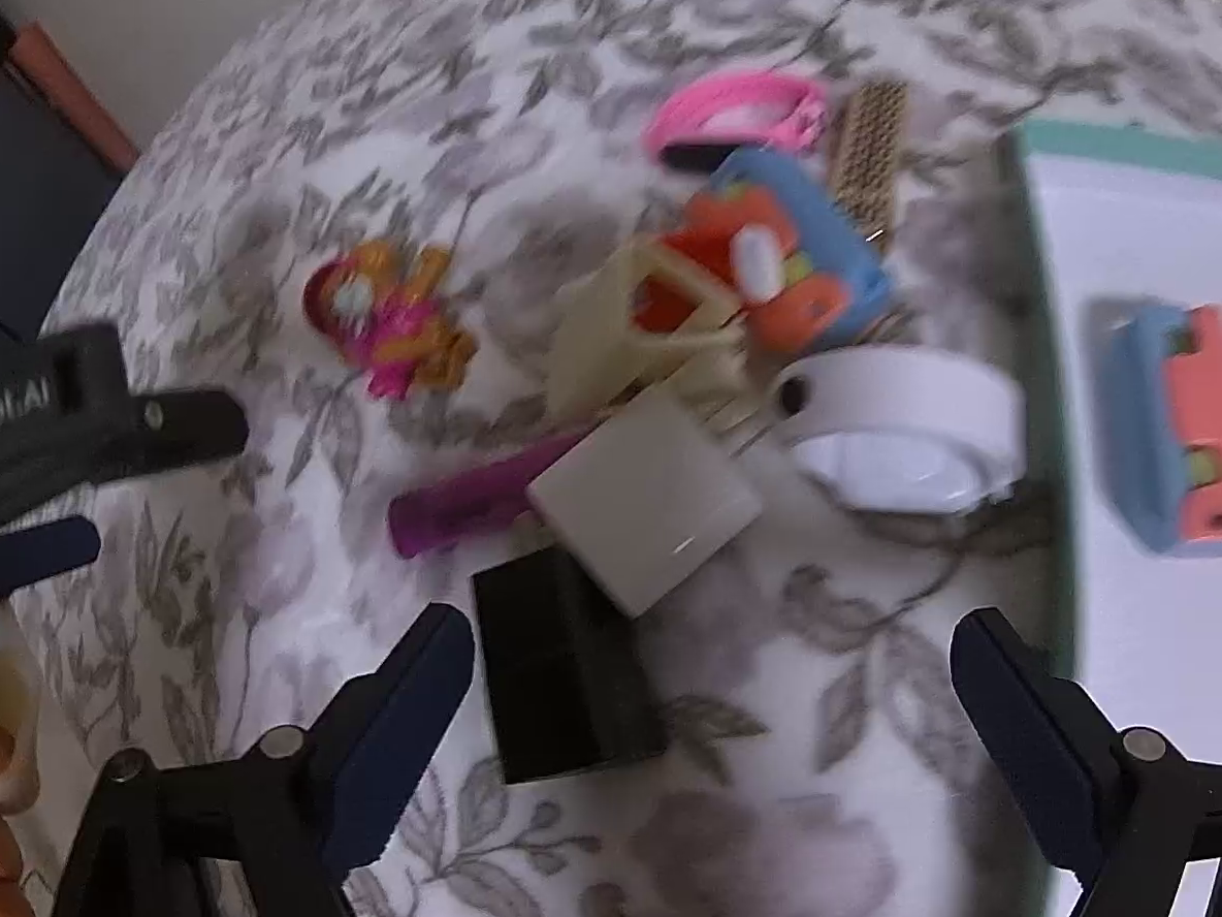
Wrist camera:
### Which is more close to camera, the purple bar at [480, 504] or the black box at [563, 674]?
The black box

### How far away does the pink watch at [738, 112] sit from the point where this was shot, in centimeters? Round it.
Roughly 23 centimeters

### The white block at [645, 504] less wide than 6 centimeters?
Yes

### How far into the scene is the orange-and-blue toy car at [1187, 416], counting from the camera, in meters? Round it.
Roughly 0.13 meters

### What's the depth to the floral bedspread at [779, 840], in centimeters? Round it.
Roughly 13 centimeters

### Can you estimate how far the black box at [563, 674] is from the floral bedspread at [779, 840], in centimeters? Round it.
Roughly 7 centimeters

